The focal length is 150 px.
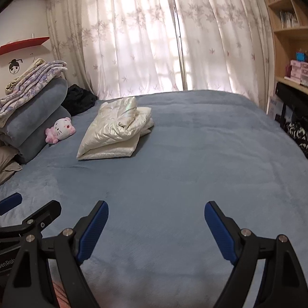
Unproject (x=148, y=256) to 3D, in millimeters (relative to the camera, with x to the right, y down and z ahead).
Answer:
(-13, 215, 250)

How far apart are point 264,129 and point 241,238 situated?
0.715 metres

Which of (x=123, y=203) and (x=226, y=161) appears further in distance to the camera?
(x=226, y=161)

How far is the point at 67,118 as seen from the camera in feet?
2.877

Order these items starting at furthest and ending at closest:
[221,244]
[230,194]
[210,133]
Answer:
1. [210,133]
2. [230,194]
3. [221,244]

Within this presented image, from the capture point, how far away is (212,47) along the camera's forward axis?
943mm

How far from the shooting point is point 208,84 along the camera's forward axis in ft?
3.911

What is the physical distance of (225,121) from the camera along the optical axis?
0.658m

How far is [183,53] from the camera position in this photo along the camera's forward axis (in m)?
1.086

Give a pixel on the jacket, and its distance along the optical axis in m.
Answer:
(115, 130), 0.537 m

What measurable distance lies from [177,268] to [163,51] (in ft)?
4.852

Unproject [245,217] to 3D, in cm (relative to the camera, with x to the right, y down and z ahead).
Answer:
(21.9, 14.8, 27.6)

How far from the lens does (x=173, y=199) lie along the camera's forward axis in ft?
1.204

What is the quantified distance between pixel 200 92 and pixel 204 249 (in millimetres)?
1177

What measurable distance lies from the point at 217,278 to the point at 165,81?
1.465m

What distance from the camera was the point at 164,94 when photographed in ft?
3.952

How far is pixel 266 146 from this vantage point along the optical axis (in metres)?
0.460

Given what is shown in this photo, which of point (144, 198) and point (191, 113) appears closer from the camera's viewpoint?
point (144, 198)
